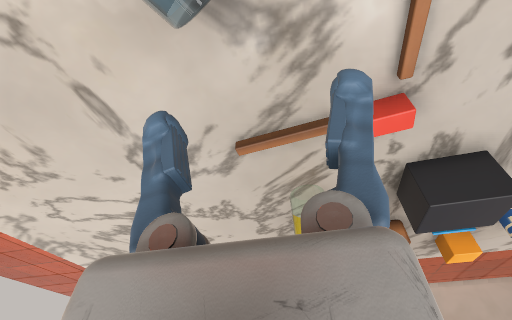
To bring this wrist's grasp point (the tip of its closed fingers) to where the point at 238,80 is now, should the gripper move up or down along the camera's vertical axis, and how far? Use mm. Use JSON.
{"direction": "up", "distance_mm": 54}

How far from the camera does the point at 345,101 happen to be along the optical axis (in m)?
0.095

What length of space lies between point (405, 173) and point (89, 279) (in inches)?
15.15

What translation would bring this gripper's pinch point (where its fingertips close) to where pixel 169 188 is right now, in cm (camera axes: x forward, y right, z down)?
(-2.6, -3.1, 3.6)

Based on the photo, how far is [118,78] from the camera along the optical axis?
239 mm

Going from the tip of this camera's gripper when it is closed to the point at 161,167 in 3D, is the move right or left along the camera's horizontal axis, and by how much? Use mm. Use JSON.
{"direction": "left", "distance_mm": 35}

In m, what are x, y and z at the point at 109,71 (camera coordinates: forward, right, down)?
(0.233, -0.139, -0.084)

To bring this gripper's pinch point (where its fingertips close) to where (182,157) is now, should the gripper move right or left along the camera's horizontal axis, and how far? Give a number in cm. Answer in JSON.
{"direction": "left", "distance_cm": 3.1}

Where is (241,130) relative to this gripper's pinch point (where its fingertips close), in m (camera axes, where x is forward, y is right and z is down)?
(0.171, -0.015, -0.010)

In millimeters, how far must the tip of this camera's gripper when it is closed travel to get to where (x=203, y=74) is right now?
139

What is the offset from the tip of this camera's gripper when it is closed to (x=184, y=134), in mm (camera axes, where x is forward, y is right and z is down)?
(4, -34, 12)

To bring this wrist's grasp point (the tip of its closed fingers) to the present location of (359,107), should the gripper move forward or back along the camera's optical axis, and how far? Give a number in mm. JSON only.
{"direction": "back", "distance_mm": 29}

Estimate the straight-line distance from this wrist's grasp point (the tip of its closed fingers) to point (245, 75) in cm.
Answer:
13.2

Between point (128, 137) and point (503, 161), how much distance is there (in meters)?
0.502

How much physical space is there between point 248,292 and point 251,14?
8.25 inches

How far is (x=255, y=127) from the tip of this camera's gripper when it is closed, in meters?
0.169

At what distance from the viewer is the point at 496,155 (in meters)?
0.333

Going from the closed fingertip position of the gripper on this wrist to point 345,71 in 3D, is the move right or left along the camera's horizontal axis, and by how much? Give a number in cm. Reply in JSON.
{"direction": "right", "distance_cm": 3.8}

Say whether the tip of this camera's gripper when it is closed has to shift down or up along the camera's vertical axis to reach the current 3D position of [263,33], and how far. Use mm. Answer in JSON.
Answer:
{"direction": "up", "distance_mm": 83}

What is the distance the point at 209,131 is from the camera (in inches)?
11.50
